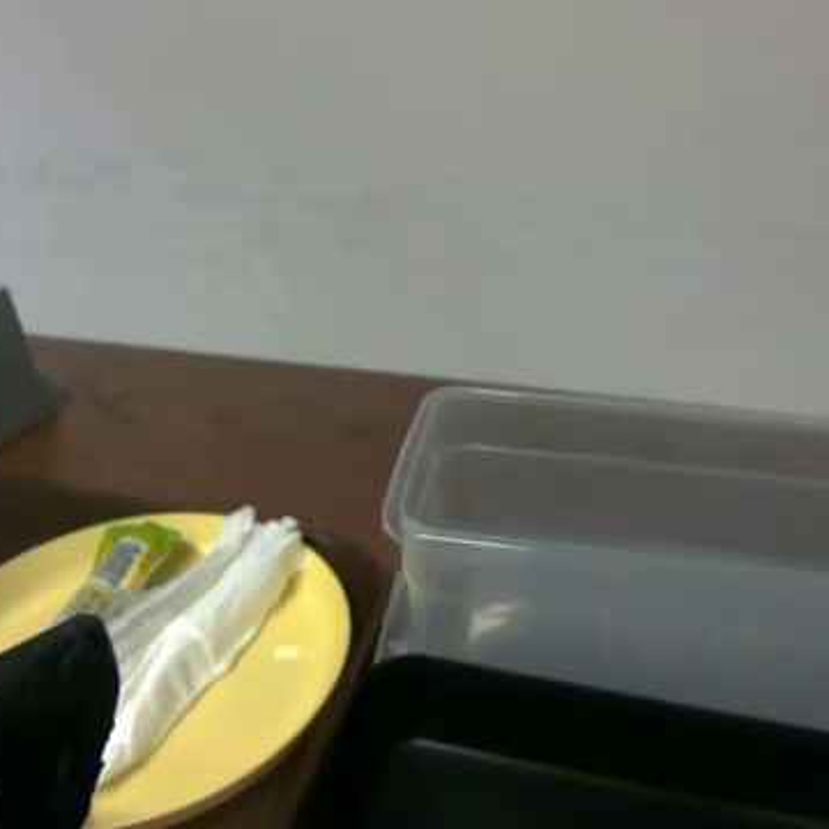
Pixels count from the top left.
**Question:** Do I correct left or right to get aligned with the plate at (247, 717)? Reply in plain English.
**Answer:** To grasp the plate at (247, 717), the jaws have to slide left.

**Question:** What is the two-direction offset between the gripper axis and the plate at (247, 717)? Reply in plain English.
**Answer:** To center the plate at (247, 717) on the tool axis, the gripper moves 0.099 meters to the left and 0.183 meters down.

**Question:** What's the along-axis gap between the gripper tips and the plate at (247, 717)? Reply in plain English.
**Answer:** Along where the gripper points, the separation between its tips and the plate at (247, 717) is 0.166 meters.

